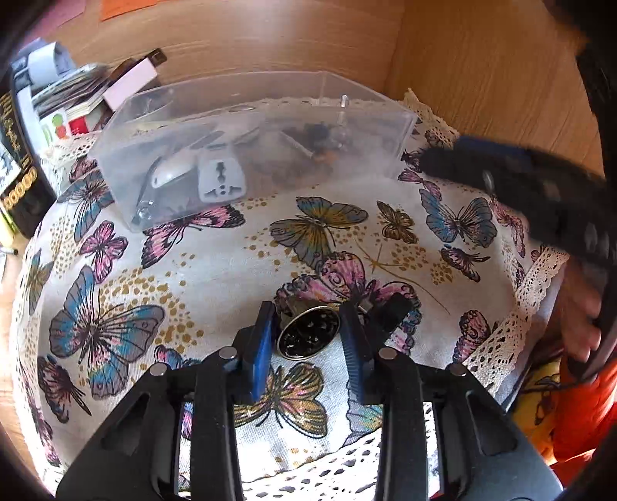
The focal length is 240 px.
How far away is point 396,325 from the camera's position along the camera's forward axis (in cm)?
12.7

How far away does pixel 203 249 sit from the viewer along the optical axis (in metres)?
0.143

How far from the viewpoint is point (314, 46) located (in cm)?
29.5

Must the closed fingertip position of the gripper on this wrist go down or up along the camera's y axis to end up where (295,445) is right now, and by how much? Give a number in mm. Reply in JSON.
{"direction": "down", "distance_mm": 57}

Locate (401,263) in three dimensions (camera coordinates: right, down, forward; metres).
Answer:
(0.067, 0.010, 0.162)

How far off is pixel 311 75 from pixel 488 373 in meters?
0.359

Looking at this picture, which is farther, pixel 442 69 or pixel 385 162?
pixel 442 69

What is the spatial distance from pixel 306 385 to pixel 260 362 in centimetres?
4.1

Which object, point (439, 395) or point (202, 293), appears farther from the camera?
point (202, 293)

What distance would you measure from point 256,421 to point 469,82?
1.551 feet

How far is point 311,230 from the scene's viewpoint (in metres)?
0.167

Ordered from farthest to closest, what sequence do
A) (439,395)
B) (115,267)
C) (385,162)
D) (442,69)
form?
(442,69)
(385,162)
(115,267)
(439,395)

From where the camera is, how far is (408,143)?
0.977 ft

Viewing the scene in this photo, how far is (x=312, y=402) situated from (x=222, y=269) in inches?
3.62

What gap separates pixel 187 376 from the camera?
2.70 inches

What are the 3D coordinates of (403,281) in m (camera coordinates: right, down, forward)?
(0.064, 0.022, 0.151)

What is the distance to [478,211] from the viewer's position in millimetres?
200

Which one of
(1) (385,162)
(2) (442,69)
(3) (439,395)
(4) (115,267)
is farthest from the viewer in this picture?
(2) (442,69)

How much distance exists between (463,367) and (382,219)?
14.1 centimetres

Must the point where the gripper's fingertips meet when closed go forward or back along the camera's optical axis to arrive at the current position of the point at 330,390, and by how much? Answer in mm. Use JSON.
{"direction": "back", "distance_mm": 27}

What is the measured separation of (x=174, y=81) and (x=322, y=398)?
41.3 cm

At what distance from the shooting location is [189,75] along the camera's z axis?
25.2 cm

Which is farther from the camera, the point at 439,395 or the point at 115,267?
the point at 115,267

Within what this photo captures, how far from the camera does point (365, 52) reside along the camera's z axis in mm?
329

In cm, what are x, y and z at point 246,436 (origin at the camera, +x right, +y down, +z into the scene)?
(-2.9, 8.8, 8.2)

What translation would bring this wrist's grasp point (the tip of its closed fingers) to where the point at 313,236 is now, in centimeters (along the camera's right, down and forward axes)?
(0.4, -4.3, 3.4)

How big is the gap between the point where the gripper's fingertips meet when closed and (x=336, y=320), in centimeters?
2.2
